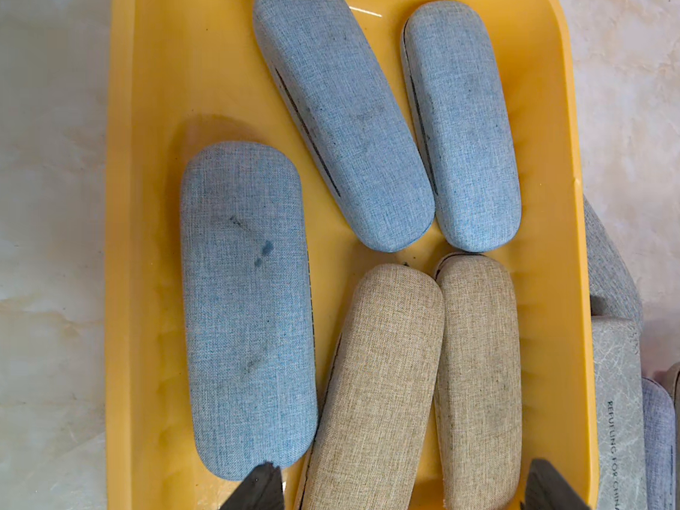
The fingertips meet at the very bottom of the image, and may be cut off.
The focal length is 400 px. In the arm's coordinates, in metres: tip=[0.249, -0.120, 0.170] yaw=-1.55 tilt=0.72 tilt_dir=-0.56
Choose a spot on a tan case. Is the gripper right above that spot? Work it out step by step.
Tan case: pixel (375, 418)
Spot straight below the gripper: (293, 399)
Gap right in the image ≈ 0.043 m
Gap up in the image ≈ -0.012 m
Image right, in the arm's axes = (cos(yaw), sin(yaw)) = (cos(-1.55), sin(-1.55)) = (0.021, -1.000)
Image up, in the arm's axes = (-sin(yaw), cos(yaw)) = (1.000, 0.021)
Move = gap right · image right + gap up · image up = 0.043 · (0.021, -1.000) + (-0.012) · (1.000, 0.021) = (-0.011, -0.043) m
Goal = tip + move = (0.249, -0.120) + (-0.011, -0.043) = (0.238, -0.163) m
Distance to move = √((-0.011)² + (-0.043)²) = 0.044 m
Lined up (within 0.02 m)? 0.044 ≥ 0.02, so no
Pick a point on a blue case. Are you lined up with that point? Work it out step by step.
Blue case: pixel (242, 210)
Spot straight below the gripper: (293, 399)
Gap right in the image ≈ -0.026 m
Gap up in the image ≈ 0.086 m
Image right, in the arm's axes = (cos(yaw), sin(yaw)) = (cos(-1.55), sin(-1.55)) = (0.021, -1.000)
Image up, in the arm's axes = (-sin(yaw), cos(yaw)) = (1.000, 0.021)
Move = gap right · image right + gap up · image up = -0.026 · (0.021, -1.000) + 0.086 · (1.000, 0.021) = (0.085, 0.028) m
Goal = tip + move = (0.249, -0.120) + (0.085, 0.028) = (0.334, -0.092) m
Distance to move = √(0.085² + 0.028²) = 0.089 m
Lined up (within 0.02 m)? 0.089 ≥ 0.02, so no
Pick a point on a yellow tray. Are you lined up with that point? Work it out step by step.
Yellow tray: pixel (190, 85)
Spot straight below the gripper: (293, 399)
Gap right in the image ≈ -0.053 m
Gap up in the image ≈ 0.157 m
Image right, in the arm's axes = (cos(yaw), sin(yaw)) = (cos(-1.55), sin(-1.55)) = (0.021, -1.000)
Image up, in the arm's axes = (-sin(yaw), cos(yaw)) = (1.000, 0.021)
Move = gap right · image right + gap up · image up = -0.053 · (0.021, -1.000) + 0.157 · (1.000, 0.021) = (0.156, 0.056) m
Goal = tip + move = (0.249, -0.120) + (0.156, 0.056) = (0.405, -0.064) m
Distance to move = √(0.156² + 0.056²) = 0.166 m
Lined up (within 0.02 m)? 0.166 ≥ 0.02, so no
